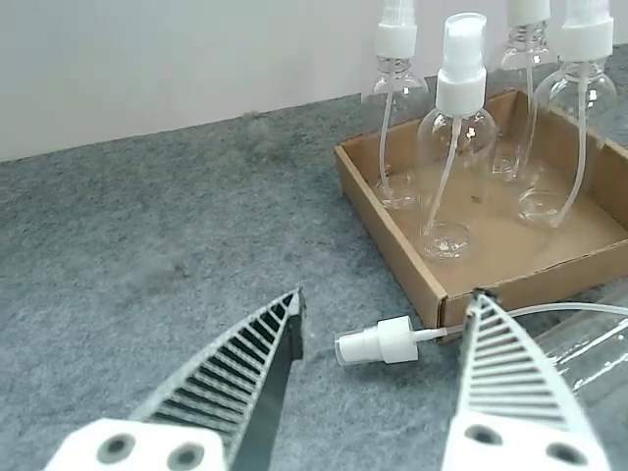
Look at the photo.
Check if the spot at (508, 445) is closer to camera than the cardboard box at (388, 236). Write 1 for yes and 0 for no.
1
